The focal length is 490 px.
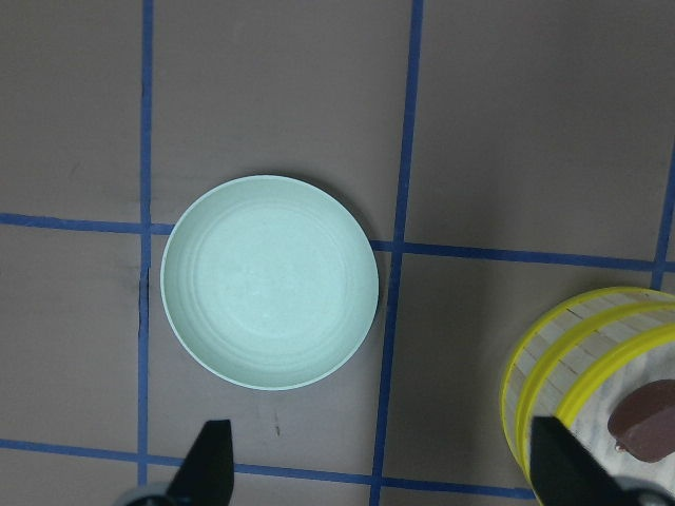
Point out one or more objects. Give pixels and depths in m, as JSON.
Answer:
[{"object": "bun", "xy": [645, 421], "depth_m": 0.365}]

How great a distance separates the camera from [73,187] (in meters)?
0.472

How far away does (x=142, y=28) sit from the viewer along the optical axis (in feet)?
1.470

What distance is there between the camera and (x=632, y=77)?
1.422 feet

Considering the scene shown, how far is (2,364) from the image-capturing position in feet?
1.644

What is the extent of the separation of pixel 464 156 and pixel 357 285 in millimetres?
155

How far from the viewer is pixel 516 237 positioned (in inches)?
17.98

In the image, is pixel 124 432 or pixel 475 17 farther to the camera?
pixel 124 432

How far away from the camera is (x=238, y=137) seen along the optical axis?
0.457m

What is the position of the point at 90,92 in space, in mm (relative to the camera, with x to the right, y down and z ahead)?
(-237, -151, 458)

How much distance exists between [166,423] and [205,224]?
213 mm

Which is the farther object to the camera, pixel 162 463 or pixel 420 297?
pixel 162 463

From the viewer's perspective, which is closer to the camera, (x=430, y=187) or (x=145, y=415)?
(x=430, y=187)

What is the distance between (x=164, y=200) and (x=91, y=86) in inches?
4.91

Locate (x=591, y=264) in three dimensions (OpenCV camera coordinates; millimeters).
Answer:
(233, 11, 456)

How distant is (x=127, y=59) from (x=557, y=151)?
40.6 cm

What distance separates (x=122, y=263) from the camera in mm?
479

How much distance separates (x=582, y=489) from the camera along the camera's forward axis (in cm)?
11.5
